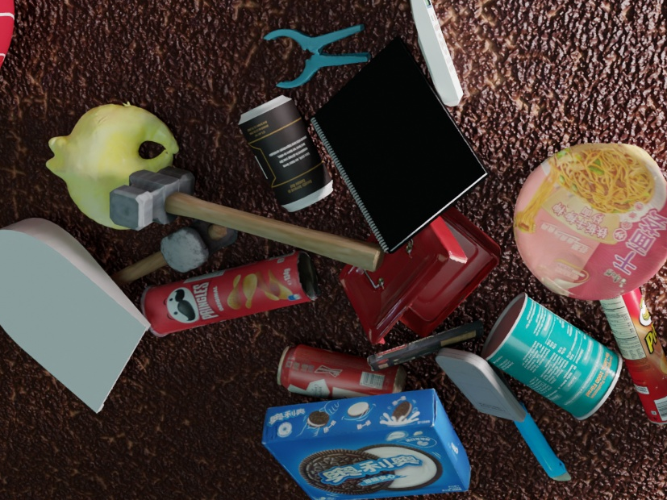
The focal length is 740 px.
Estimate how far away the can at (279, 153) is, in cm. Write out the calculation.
Edge pixels: (262, 104), (312, 205)
Actual size across the line of sight ≈ 13.7 cm
Size in pixels = sqrt((312 - 262)^2 + (205 - 104)^2) = 113 px
Distance from the camera = focal length * actual size / size in pixels = 740 * 13.7 / 113 = 89.7 cm
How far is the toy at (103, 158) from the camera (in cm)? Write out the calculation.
Edge pixels: (152, 114), (80, 210)
Actual size across the line of sight ≈ 15.5 cm
Size in pixels = sqrt((152 - 80)^2 + (210 - 114)^2) = 120 px
Distance from the camera = focal length * actual size / size in pixels = 740 * 15.5 / 120 = 95.6 cm
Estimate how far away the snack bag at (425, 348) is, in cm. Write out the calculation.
Edge pixels: (368, 365), (483, 327)
Actual size across the line of sight ≈ 15.5 cm
Size in pixels = sqrt((483 - 368)^2 + (365 - 327)^2) = 121 px
Distance from the camera = focal length * actual size / size in pixels = 740 * 15.5 / 121 = 94.8 cm
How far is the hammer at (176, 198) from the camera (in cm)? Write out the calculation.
Edge pixels: (110, 205), (382, 252)
Actual size across the line of sight ≈ 32.8 cm
Size in pixels = sqrt((382 - 110)^2 + (252 - 205)^2) = 276 px
Distance from the camera = focal length * actual size / size in pixels = 740 * 32.8 / 276 = 87.9 cm
